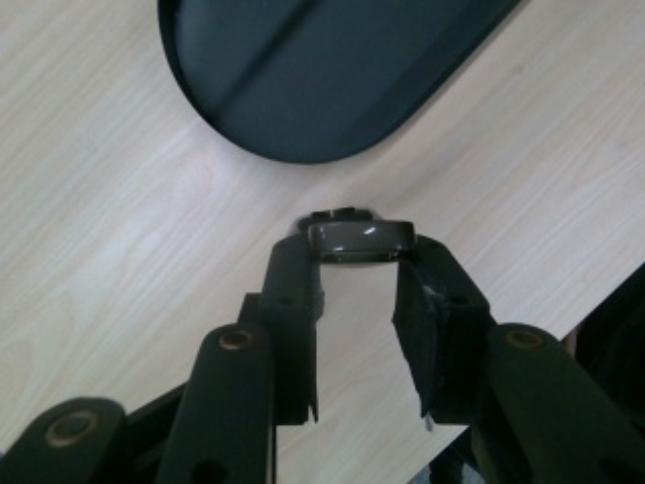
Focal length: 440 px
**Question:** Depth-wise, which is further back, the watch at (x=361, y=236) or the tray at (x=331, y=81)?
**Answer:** Looks like the tray.

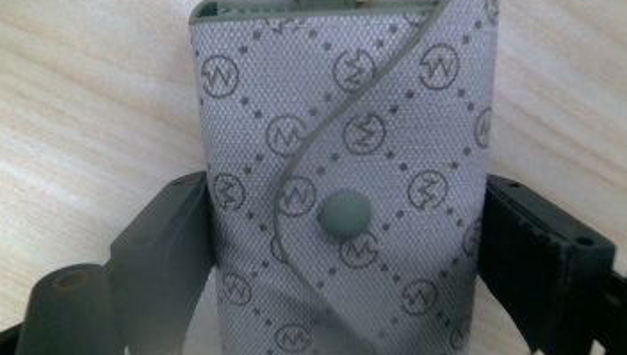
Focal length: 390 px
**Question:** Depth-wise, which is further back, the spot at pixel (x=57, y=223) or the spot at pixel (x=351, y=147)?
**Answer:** Looks like the spot at pixel (x=57, y=223).

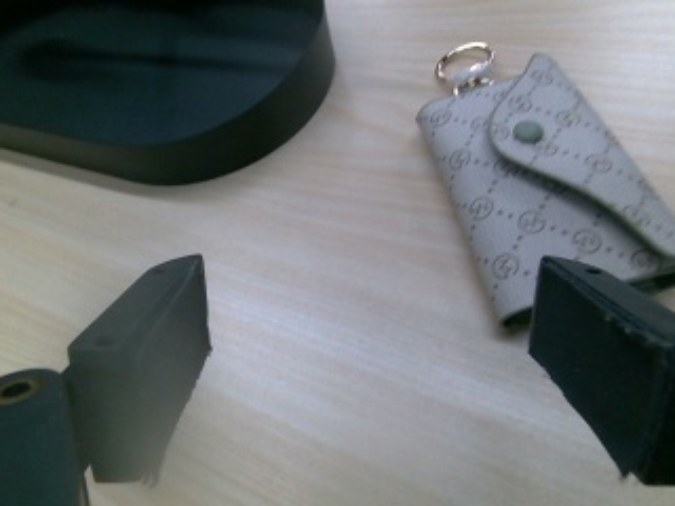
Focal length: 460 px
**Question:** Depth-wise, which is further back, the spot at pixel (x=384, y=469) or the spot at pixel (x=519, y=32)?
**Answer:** Looks like the spot at pixel (x=519, y=32).

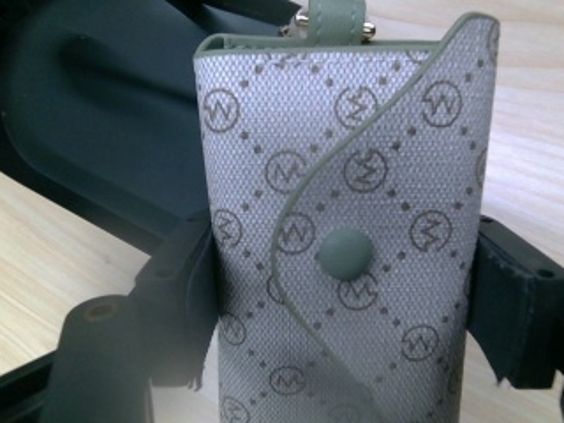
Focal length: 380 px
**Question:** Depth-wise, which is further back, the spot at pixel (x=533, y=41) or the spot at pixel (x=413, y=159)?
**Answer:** Looks like the spot at pixel (x=533, y=41).

